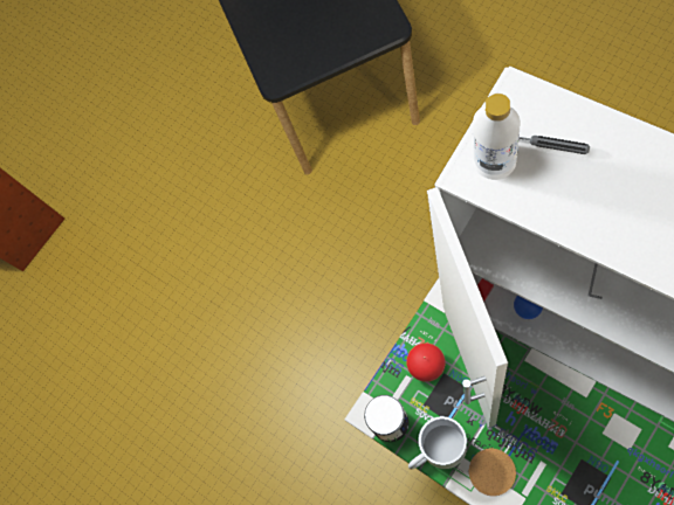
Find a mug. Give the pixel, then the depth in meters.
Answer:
[441, 444], 1.445 meters

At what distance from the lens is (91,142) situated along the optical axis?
2648 mm

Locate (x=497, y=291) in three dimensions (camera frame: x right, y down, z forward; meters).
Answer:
(0.323, 0.079, 1.528)

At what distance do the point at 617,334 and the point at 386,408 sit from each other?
0.429 metres

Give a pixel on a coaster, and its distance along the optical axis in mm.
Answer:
(492, 472), 1412 mm

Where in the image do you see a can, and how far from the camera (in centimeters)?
(386, 419), 137.5 centimeters

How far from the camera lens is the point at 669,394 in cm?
140.3

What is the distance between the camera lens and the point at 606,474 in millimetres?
1380

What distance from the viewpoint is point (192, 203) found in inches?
98.35

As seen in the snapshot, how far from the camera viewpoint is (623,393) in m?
1.418

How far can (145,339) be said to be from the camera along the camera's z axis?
2.359 m

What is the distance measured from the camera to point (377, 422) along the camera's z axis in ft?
4.513

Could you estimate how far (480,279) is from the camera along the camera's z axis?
1.543 metres

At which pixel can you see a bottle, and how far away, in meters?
(495,138), 0.918 meters

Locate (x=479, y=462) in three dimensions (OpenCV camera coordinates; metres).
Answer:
(0.268, 0.396, 1.422)
